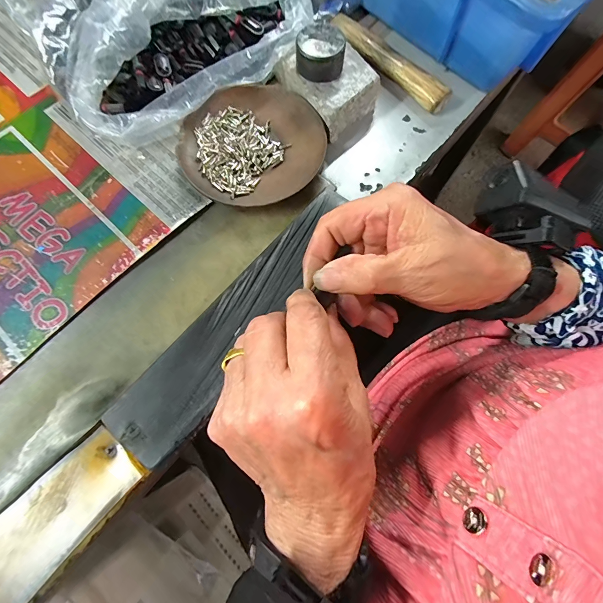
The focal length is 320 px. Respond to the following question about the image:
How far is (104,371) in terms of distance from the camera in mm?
218

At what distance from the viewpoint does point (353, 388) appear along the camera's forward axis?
0.164 meters

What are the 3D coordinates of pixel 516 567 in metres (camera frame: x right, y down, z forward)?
(0.096, 0.118, 0.144)

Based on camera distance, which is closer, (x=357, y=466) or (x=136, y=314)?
(x=357, y=466)

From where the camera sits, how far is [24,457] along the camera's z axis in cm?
19.8

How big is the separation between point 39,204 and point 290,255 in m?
0.206

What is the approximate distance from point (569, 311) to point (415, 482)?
0.498 ft

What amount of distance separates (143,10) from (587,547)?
1.448 feet

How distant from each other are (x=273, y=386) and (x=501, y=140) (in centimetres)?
132.5

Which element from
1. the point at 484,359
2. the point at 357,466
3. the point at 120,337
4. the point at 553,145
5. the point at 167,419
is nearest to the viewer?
the point at 357,466

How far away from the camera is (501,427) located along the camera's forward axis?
188 mm

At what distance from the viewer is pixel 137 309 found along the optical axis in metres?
0.232

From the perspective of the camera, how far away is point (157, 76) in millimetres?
281

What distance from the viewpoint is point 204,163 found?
0.256m

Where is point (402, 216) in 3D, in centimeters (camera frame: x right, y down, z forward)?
(5.4, -4.5, 17.4)

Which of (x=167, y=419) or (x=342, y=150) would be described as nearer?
(x=167, y=419)

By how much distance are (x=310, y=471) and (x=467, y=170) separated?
1185 millimetres

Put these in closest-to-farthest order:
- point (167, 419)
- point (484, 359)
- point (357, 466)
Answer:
1. point (357, 466)
2. point (167, 419)
3. point (484, 359)

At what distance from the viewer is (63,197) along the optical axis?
0.852 ft

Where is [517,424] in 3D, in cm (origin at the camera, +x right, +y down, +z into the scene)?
(12.1, 6.9, 18.2)

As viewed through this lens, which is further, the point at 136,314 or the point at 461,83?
the point at 461,83

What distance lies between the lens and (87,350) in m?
0.223

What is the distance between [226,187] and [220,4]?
0.178 m
